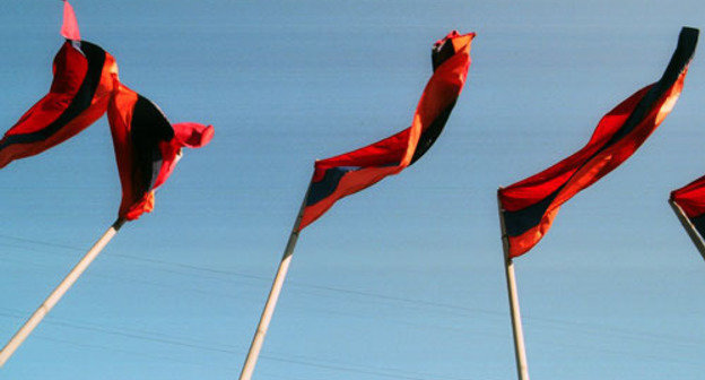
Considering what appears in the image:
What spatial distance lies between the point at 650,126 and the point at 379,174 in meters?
4.59

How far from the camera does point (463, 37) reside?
911 centimetres

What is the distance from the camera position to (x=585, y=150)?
1023 centimetres

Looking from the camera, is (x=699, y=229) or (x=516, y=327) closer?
(x=516, y=327)

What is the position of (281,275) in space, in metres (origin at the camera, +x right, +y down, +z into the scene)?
(-1.10, 1.33, 8.59)

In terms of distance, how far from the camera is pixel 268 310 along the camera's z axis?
26.4ft

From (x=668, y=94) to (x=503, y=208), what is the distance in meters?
3.32

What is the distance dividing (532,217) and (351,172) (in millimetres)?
3315

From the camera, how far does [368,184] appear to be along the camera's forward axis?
9.33 meters

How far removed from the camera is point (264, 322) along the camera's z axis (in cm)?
790

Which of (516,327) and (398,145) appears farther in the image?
(398,145)

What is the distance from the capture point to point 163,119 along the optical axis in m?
9.81

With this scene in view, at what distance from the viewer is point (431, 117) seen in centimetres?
918

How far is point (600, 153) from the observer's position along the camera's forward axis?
381 inches

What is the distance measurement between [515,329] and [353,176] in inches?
143

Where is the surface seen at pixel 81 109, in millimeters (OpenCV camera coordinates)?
(-4910, -1466, 10008)

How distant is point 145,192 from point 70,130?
1.93 meters

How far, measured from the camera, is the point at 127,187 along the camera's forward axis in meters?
9.80

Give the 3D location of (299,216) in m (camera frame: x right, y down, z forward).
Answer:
(-0.91, 0.46, 9.58)

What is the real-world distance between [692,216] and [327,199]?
664 cm
